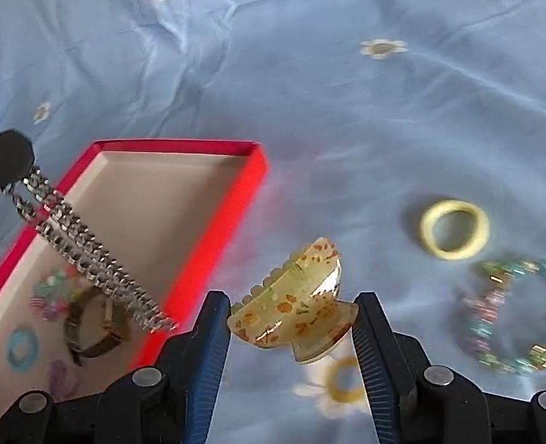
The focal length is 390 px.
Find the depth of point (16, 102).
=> About 26.1 in.
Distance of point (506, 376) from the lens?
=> About 5.9 in.
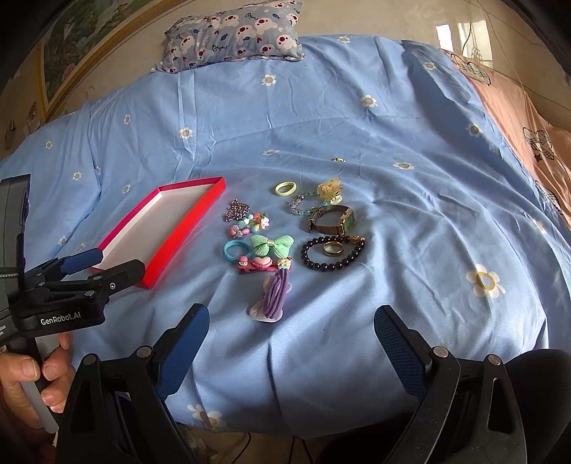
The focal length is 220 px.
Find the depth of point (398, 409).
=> About 4.4 in.
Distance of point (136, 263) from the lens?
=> About 5.6 in.
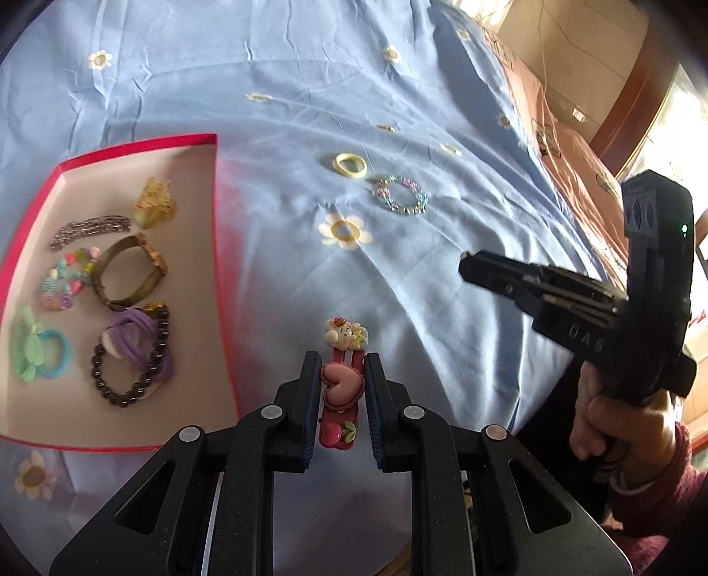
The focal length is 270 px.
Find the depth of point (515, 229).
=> About 12.0 in.
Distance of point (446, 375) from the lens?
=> About 6.4 in.
